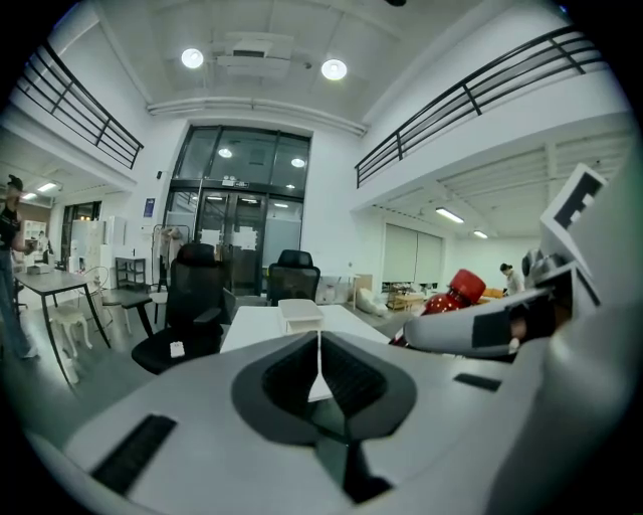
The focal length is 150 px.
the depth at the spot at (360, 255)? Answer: The spot at (360, 255) sits about 12.8 ft away.
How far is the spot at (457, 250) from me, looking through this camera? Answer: It's 17.3 ft away.
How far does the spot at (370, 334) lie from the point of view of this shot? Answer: Somewhere near 2.1 ft.
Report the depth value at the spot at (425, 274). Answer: It's about 16.2 ft away.
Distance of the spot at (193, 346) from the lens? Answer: 2.4 ft from the camera.
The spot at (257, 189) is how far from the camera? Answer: It's about 10.6 ft away.
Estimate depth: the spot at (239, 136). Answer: Estimated at 10.1 ft.
